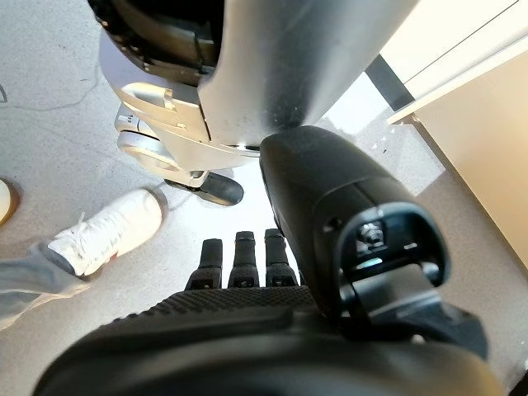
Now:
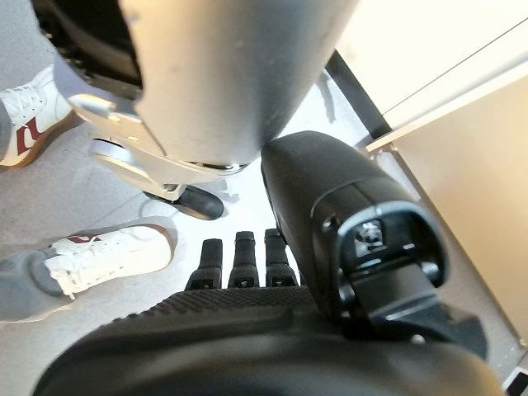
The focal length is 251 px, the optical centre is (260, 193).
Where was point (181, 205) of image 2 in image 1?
[202, 192]
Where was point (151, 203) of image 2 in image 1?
[171, 191]
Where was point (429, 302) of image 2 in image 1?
on the gripper
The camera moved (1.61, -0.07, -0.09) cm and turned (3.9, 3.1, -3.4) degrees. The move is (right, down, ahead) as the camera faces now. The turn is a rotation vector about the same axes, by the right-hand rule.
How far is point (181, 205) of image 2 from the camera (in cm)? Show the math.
In image 1: (202, 192)
Lens distortion: small
Corrected for the turn = (202, 192) rotated by (-3.9, -3.1, 3.4) degrees = (187, 205)
Parallax in x = 187 - 181 = 6 px, too small to triangulate
Depth by eye ~ 60.4 cm
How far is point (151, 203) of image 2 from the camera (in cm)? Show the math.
In image 1: (171, 191)
Lens distortion: small
Corrected for the turn = (171, 191) rotated by (-3.9, -3.1, 3.4) degrees = (155, 202)
Parallax in x = 155 - 151 = 4 px, too small to triangulate
Depth by eye ~ 64.6 cm
